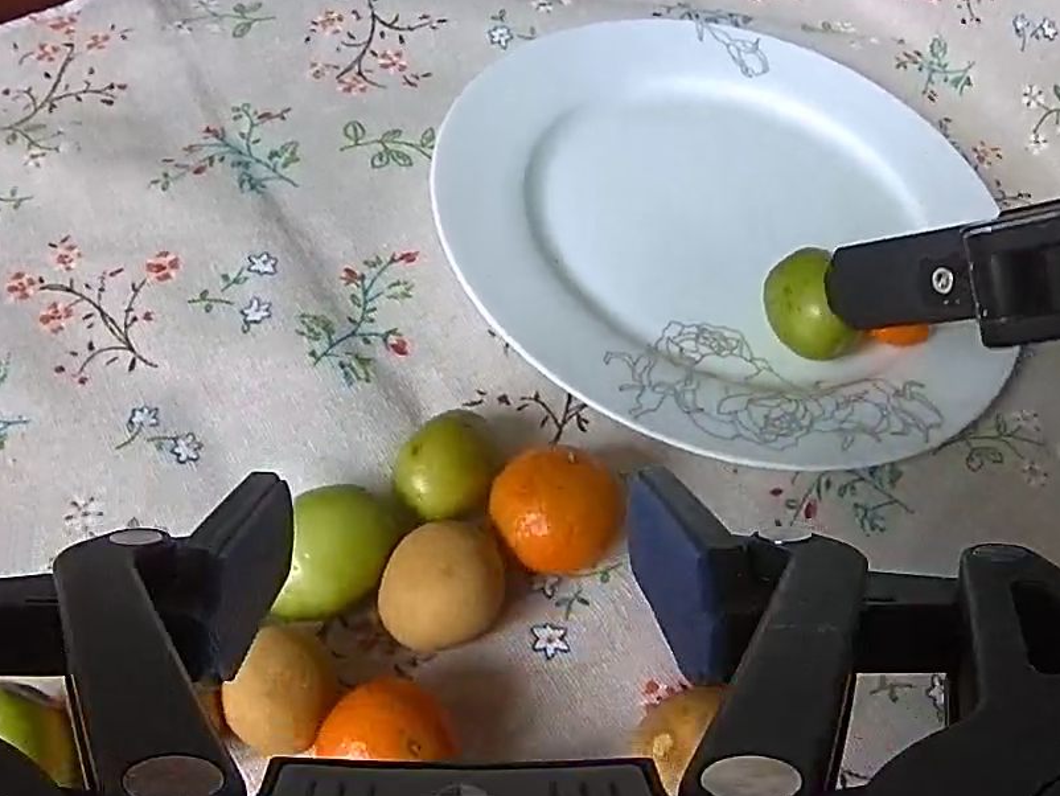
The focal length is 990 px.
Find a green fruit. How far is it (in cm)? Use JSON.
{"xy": [348, 532], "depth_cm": 21.4}
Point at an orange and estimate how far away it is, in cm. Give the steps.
Position in the image: (554, 508)
Edges: (555, 447), (555, 573)
Span in the image = 573 − 447 = 126 px
True span ≈ 3.0 cm
Distance = focal length × true span / span in the image = 990 × 3.0 / 126 = 23.6 cm
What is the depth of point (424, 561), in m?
0.212
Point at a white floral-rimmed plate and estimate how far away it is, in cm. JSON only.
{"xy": [628, 173], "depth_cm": 33.3}
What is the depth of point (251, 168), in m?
0.323
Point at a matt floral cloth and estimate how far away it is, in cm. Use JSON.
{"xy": [11, 292], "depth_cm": 27.8}
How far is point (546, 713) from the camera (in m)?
0.207
